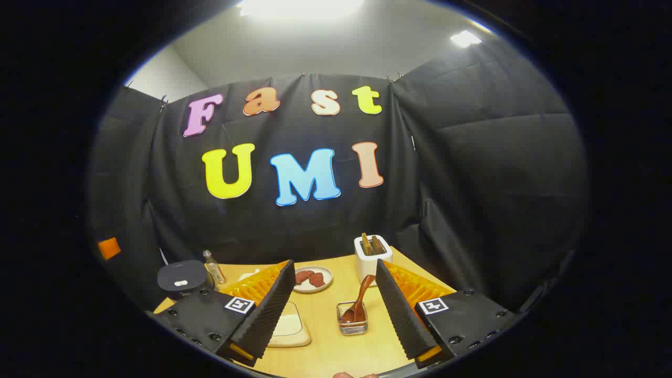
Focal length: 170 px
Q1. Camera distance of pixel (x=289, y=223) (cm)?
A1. 85.2 cm.

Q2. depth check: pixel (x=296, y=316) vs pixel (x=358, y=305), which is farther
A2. Pixel (x=296, y=316).

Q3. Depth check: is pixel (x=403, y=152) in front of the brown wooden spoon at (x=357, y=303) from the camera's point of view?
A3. No.

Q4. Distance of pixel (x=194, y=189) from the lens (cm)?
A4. 69.4 cm.

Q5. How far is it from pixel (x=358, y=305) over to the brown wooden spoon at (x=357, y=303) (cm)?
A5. 0.7 cm.

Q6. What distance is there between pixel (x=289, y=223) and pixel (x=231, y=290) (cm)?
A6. 80.7 cm.

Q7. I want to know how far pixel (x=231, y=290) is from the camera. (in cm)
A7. 7.4 cm.

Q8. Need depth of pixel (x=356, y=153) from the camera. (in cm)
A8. 96.8 cm.

